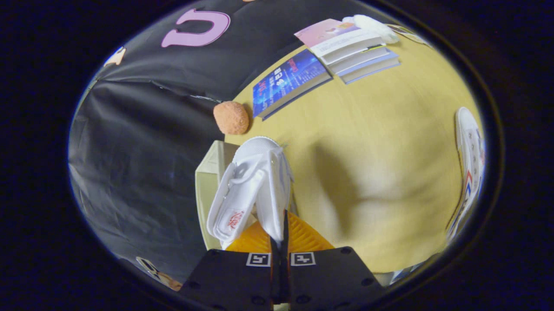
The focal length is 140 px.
Please determine whether the desk @ <381, 142> is closer to the camera than the storage box @ <207, 181>.
(a) Yes (b) No
a
Please determine whether the spot at <168, 167> is closer to the camera than the spot at <397, 206>.
(a) Yes (b) No
b
Please determine whether the spot at <282, 91> is closer to the camera than the spot at <157, 154>.
(a) Yes (b) No
a
Please determine whether the spot at <247, 230> is closer to the camera than the spot at <179, 131>.
(a) No (b) Yes
b
What's the camera depth reading for the spot at <198, 198>?
(a) 1.5 inches (b) 6.5 inches (c) 13.5 inches (d) 3.2 inches
c
If I drew a straight line from the spot at <168, 167> to the storage box @ <207, 181>, how long would it be?
(a) 5.8 inches (b) 9.5 inches (c) 15.6 inches
c
